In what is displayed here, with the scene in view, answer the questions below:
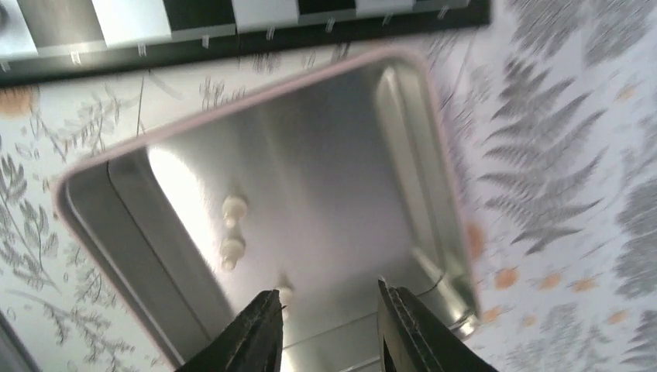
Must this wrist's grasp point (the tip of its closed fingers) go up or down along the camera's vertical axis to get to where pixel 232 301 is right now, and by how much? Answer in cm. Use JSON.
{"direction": "down", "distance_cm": 4.6}

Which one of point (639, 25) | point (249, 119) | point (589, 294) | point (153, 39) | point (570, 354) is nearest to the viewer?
point (153, 39)

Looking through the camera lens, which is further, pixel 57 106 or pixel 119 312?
pixel 119 312

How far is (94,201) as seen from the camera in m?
0.169

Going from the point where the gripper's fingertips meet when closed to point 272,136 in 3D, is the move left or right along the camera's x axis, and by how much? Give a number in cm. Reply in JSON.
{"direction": "left", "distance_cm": 3.7}

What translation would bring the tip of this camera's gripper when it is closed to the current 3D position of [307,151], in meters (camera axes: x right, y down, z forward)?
(-0.016, -0.057, 0.114)

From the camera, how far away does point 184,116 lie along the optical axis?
194 millimetres

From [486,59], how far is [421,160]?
0.075m

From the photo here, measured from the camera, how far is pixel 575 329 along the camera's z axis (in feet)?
0.997

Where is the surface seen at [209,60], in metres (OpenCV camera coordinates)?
(-0.063, -0.067, 0.173)

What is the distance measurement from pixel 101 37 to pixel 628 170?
0.362 metres

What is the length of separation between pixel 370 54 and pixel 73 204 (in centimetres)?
17.2

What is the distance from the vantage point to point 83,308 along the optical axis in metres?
0.223

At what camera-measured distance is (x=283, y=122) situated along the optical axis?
202 mm

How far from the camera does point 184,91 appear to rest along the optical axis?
0.622ft

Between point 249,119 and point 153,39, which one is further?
point 249,119

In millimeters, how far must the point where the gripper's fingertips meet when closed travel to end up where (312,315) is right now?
167

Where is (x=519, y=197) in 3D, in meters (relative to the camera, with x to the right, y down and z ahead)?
(0.142, 0.006, 0.248)

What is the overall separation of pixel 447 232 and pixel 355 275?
7.6 centimetres

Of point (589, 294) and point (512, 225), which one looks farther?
point (589, 294)

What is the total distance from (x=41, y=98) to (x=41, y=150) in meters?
0.030

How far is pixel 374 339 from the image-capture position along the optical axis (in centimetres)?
25.7

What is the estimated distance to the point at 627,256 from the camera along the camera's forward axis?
11.20 inches

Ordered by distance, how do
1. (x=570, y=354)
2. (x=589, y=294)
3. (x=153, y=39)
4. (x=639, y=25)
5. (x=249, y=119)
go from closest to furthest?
(x=153, y=39) → (x=249, y=119) → (x=639, y=25) → (x=589, y=294) → (x=570, y=354)

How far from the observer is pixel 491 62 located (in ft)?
0.694

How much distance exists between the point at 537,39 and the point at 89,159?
0.285 m

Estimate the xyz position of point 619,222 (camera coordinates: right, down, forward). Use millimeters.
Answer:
(238, 28, 271)
